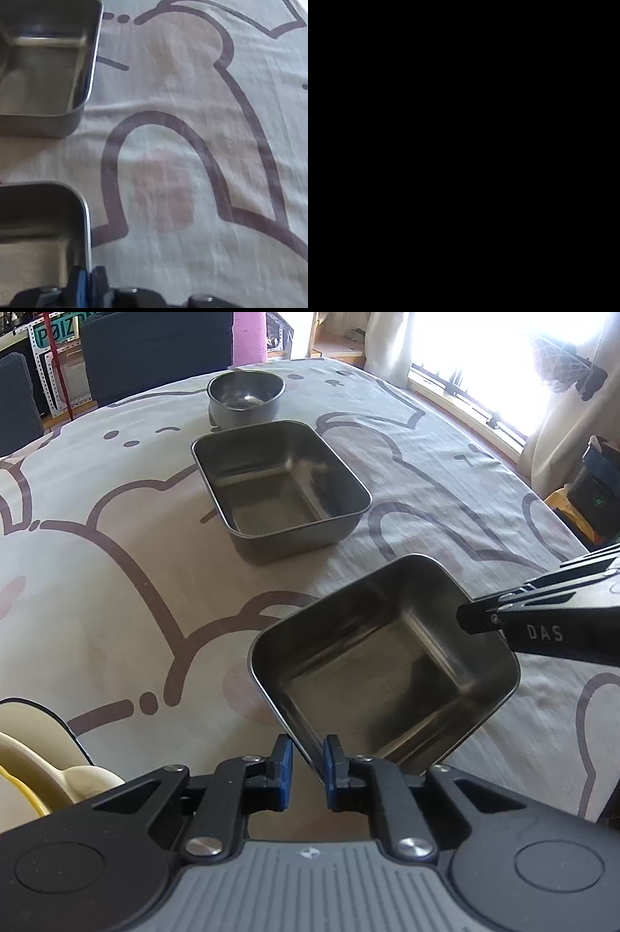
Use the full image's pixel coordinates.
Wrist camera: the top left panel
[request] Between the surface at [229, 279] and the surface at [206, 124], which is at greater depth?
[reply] The surface at [206, 124].
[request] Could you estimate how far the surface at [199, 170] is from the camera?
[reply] 24.6cm.
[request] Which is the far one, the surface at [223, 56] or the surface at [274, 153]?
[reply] The surface at [223, 56].
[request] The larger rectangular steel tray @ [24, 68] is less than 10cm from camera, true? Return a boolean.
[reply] False
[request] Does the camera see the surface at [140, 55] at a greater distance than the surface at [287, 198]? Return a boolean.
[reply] True
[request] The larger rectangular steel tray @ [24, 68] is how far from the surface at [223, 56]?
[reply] 18.2cm.
